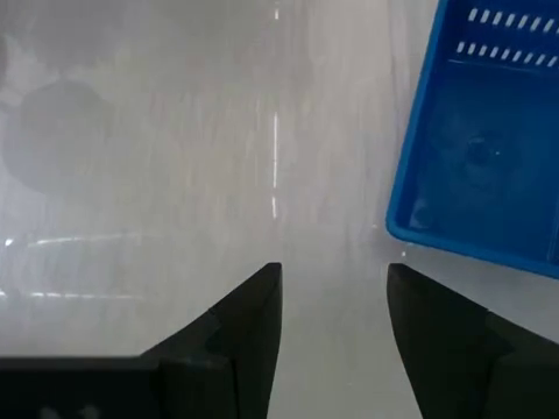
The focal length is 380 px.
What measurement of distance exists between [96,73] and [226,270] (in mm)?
224

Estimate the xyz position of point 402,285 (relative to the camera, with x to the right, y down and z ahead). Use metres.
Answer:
(0.030, 0.018, 0.089)

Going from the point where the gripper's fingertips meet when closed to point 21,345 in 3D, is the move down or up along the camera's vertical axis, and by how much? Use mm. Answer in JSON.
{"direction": "down", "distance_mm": 83}

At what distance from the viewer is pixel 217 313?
7.3cm

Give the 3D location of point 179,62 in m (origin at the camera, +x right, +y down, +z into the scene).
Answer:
(-0.089, -0.132, 0.344)

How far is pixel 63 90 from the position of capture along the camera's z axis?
355mm

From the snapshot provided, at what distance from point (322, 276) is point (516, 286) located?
135 mm

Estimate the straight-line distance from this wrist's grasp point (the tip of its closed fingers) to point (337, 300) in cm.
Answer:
16.5

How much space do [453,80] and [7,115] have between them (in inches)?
15.42

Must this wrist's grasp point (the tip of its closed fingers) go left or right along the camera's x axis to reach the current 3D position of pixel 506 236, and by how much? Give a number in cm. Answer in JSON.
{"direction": "right", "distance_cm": 14.3}

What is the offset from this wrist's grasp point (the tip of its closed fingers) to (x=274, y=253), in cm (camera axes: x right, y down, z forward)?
(-2.0, 1.2, 17.4)

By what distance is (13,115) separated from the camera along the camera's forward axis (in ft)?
1.165

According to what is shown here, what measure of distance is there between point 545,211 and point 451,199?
0.213 feet

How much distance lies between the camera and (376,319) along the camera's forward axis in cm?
25.7

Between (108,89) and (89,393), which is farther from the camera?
(108,89)

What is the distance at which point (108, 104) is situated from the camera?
34.3 cm

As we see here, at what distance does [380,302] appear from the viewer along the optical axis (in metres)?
0.260

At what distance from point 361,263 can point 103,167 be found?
22.8 cm

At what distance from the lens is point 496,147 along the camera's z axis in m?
0.274

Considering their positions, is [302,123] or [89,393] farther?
[302,123]

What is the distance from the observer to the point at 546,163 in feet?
0.864

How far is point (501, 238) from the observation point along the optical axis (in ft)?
0.838

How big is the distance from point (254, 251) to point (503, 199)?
18.6 centimetres

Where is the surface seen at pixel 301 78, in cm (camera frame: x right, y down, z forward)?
(1.9, -11.1, 32.0)
